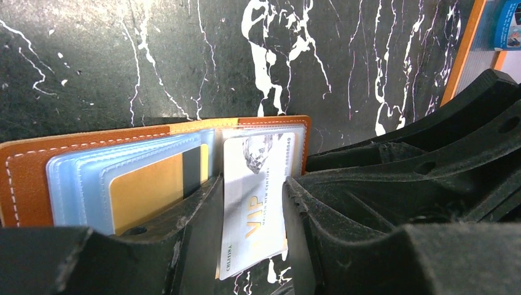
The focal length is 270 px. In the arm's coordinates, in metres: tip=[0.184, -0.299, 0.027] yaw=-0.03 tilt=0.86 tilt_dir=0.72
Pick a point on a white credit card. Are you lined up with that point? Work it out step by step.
White credit card: pixel (259, 157)
Spot straight below the gripper: (247, 179)
Error right in the image ≈ 0.009 m
Error up in the image ≈ 0.012 m
Image right, in the arm's axes = (cos(yaw), sin(yaw)) = (cos(-0.03), sin(-0.03)) = (1.000, -0.030)
Image up, in the arm's axes = (-sin(yaw), cos(yaw)) = (0.030, 1.000)
Move = error right × image right + error up × image up = 0.009 × (1.000, -0.030) + 0.012 × (0.030, 1.000) = (0.009, 0.012) m
Target = tip + move = (0.184, -0.299) + (0.009, 0.012) = (0.193, -0.287) m
Distance to move = √(0.009² + 0.012²) = 0.015 m
Lined up (within 0.02 m)? 0.015 < 0.02, so yes
